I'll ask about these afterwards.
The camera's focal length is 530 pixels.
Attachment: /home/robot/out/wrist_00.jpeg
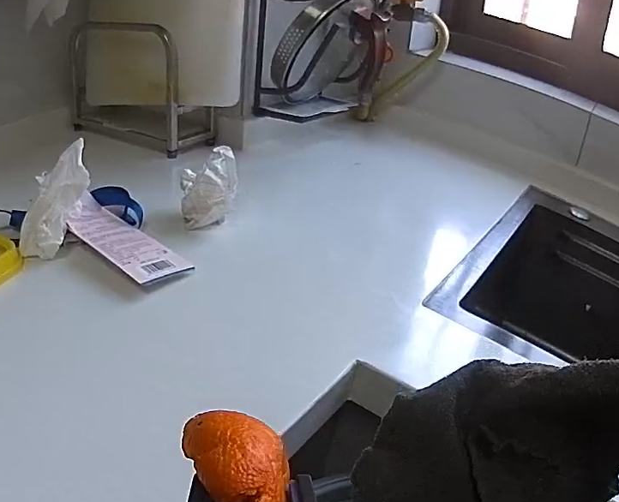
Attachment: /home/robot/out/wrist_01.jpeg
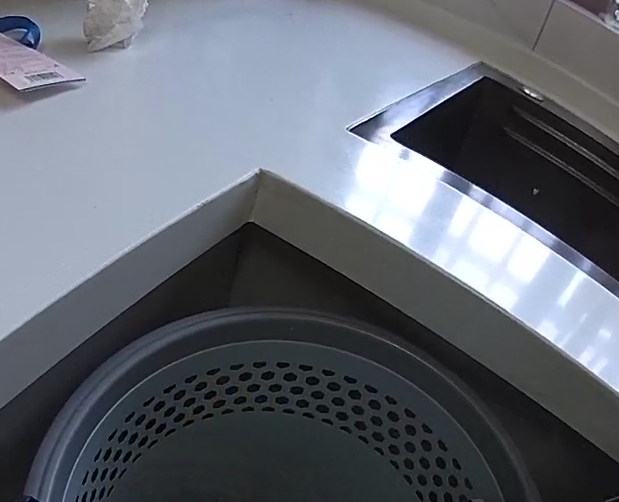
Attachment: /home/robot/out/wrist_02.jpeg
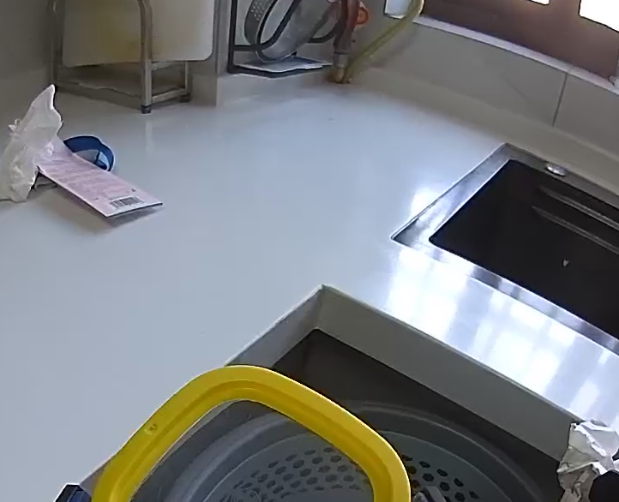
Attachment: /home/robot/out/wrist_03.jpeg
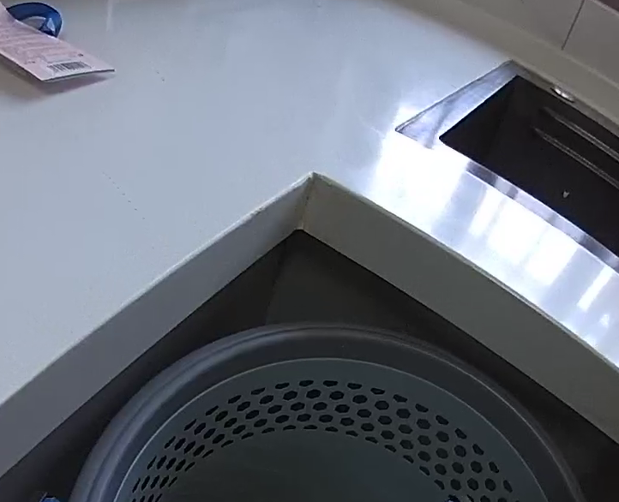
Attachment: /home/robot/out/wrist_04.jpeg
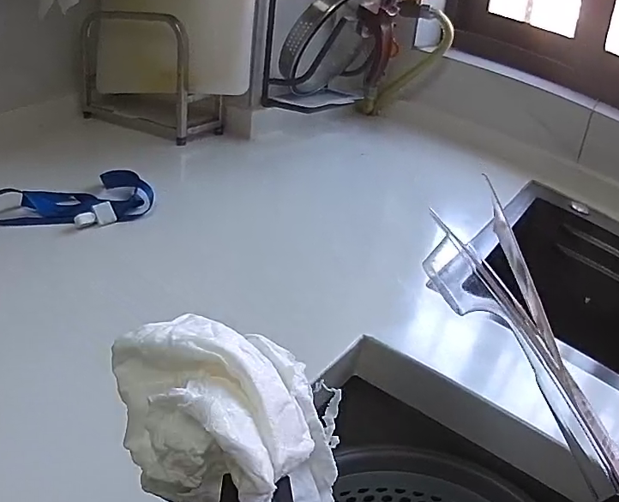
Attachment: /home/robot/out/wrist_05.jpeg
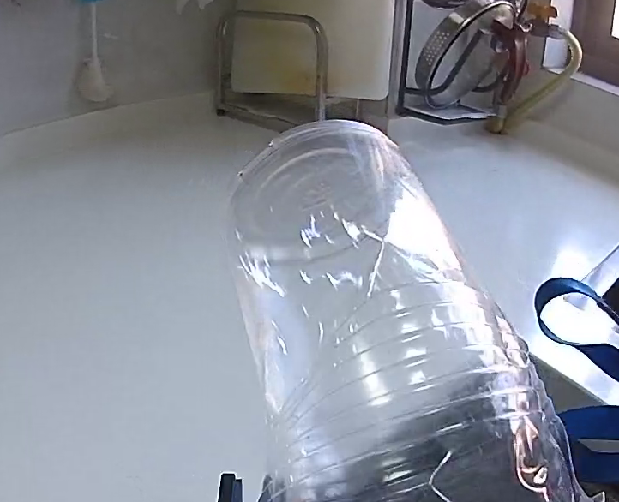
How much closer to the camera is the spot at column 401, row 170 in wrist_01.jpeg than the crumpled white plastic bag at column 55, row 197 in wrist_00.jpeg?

0.071 m

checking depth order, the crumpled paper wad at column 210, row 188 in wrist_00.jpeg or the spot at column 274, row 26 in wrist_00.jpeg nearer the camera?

the crumpled paper wad at column 210, row 188 in wrist_00.jpeg

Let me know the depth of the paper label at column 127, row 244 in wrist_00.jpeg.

approx. 0.416 m

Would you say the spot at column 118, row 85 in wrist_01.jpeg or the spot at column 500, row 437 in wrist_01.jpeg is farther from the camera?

the spot at column 118, row 85 in wrist_01.jpeg

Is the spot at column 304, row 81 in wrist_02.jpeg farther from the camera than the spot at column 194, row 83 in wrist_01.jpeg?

yes

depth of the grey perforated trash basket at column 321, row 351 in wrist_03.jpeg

approx. 0.280 m

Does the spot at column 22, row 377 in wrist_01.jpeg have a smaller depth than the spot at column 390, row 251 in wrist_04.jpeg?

yes

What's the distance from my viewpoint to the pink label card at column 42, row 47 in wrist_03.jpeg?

approx. 0.306 m

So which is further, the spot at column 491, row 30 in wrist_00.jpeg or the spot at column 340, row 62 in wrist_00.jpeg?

the spot at column 491, row 30 in wrist_00.jpeg

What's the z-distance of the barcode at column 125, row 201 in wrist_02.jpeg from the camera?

approx. 0.398 m

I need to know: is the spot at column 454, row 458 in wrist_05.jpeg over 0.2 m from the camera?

no

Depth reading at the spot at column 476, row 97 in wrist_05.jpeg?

approx. 0.780 m

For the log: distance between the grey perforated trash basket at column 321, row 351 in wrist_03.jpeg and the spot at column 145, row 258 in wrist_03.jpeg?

approx. 0.123 m

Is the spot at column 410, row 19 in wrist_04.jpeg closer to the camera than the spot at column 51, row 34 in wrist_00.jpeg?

no

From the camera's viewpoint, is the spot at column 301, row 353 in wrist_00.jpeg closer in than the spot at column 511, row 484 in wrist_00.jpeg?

no

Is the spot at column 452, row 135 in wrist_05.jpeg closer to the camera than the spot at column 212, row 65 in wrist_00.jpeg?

no

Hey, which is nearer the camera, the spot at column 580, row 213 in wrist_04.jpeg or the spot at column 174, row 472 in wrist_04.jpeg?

the spot at column 174, row 472 in wrist_04.jpeg

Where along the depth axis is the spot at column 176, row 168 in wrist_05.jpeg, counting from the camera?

approx. 0.578 m

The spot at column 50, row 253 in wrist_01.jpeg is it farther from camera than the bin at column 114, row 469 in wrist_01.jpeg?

no

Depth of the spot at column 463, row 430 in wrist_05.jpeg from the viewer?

approx. 0.091 m

